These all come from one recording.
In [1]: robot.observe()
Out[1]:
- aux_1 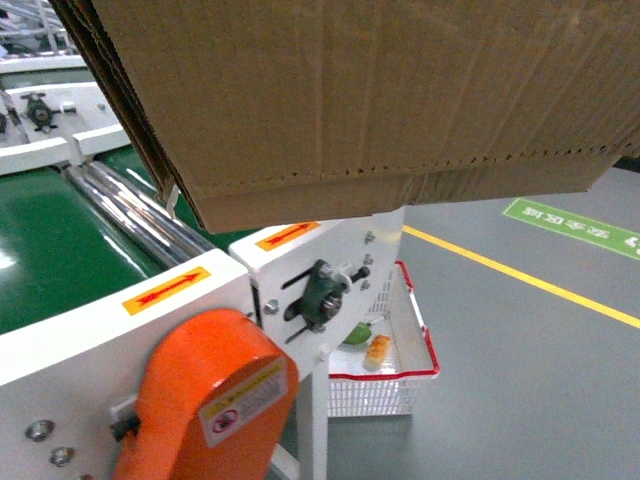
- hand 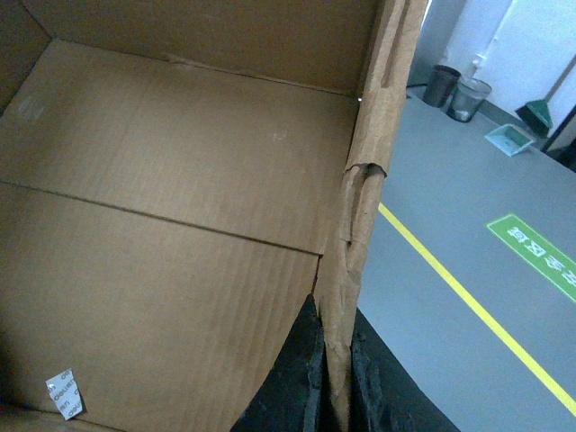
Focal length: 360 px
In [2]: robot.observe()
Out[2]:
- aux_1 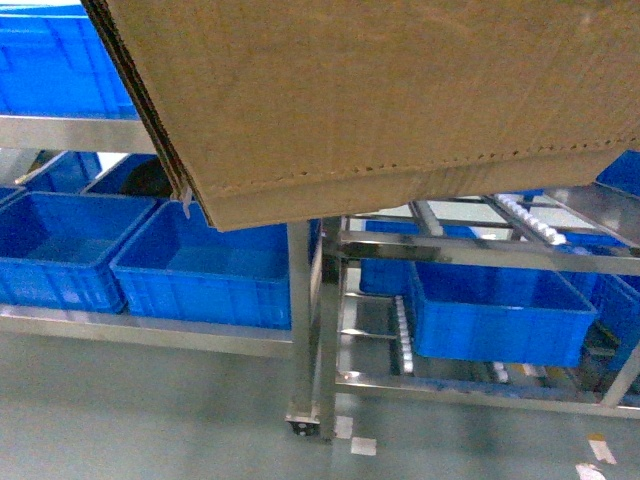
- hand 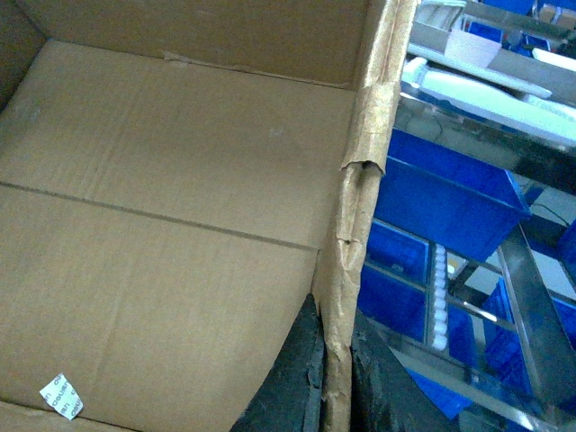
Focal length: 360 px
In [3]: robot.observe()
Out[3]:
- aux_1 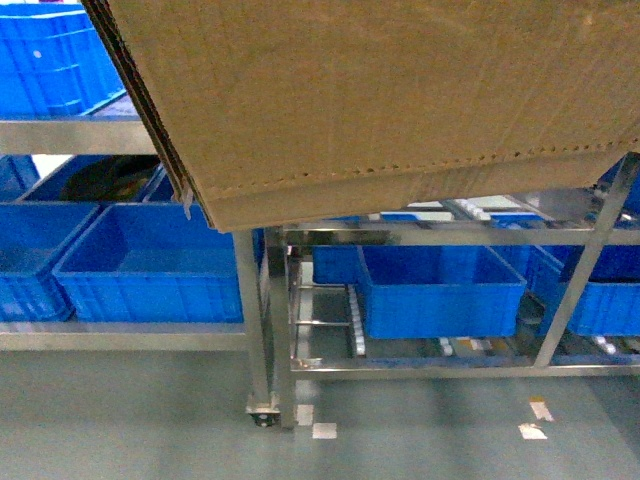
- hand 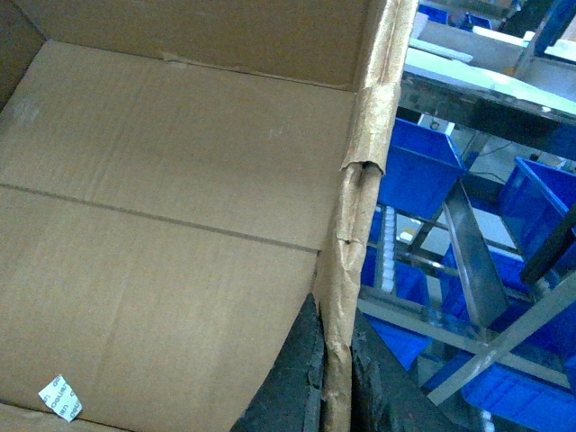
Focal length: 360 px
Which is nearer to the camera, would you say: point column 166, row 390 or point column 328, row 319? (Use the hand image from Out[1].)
point column 328, row 319

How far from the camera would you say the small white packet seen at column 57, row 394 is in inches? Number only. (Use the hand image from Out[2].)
9.6

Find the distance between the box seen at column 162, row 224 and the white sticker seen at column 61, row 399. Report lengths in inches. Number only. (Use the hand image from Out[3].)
5.3

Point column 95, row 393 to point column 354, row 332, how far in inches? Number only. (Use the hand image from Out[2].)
9.2

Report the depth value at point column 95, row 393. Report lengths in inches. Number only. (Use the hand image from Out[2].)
9.6

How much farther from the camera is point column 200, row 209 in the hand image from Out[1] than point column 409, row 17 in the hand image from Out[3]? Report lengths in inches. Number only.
6.7

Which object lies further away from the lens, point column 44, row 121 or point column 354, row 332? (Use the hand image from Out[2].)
point column 44, row 121

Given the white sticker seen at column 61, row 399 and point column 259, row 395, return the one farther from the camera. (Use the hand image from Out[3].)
white sticker seen at column 61, row 399

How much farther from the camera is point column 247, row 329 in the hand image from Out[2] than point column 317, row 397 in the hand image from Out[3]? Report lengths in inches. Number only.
7.4

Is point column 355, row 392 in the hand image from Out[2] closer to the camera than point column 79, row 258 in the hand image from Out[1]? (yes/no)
Yes.

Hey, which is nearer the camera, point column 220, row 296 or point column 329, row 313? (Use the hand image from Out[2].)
point column 329, row 313

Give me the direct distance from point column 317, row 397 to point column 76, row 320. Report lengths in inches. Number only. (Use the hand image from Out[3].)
9.8

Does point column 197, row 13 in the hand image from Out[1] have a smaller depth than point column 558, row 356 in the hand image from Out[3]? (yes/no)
Yes.

